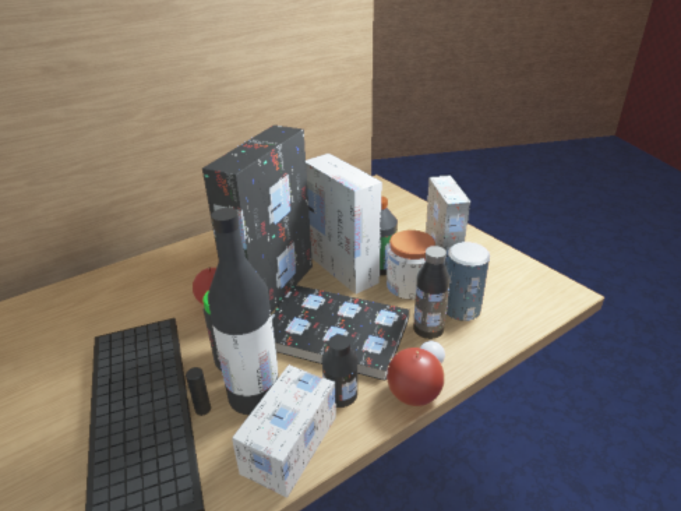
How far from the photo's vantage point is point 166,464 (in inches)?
25.01

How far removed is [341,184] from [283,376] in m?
0.332

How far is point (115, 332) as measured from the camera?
2.756 ft

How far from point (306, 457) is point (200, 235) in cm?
62.4

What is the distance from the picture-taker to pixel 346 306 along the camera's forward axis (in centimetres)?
87.3

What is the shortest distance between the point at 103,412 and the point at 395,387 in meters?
0.403

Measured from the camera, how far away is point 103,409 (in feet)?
2.318

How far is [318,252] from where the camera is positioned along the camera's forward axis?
997 millimetres

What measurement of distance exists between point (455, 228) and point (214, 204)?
0.394 meters

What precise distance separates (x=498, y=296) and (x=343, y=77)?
0.636 metres

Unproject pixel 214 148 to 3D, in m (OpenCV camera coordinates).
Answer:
(-0.274, -0.232, 1.090)

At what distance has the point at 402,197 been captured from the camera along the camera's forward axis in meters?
1.246

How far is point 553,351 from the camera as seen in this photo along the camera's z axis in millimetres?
2021

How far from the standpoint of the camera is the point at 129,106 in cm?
95.0

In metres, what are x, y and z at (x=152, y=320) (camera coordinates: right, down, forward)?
(-0.328, 0.113, 0.886)

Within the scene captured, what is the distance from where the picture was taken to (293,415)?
24.61 inches

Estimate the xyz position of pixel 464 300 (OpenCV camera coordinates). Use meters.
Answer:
(0.203, 0.074, 0.839)

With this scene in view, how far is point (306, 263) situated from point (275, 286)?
0.111m

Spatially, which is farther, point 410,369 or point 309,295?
point 309,295
